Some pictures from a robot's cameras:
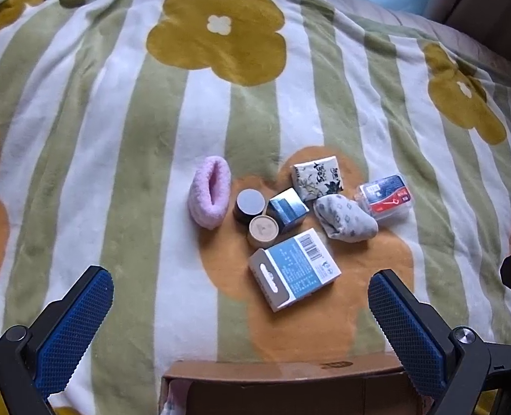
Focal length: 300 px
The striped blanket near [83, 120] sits 380 millimetres from the camera.
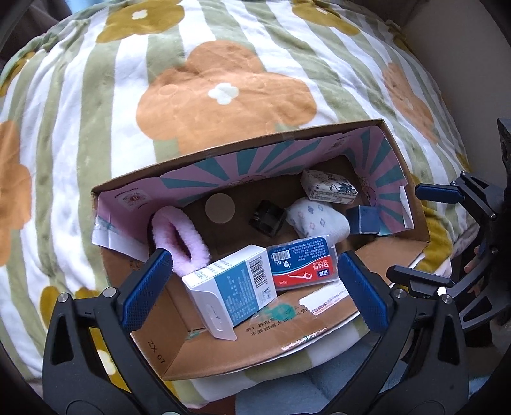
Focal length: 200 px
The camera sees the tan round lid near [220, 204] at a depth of 227 millimetres.
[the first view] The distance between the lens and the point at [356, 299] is 370 millimetres.
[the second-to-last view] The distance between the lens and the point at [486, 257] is 418 millimetres.
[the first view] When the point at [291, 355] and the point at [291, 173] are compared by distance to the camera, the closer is the point at [291, 355].
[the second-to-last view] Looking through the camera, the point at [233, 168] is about 410 millimetres away.
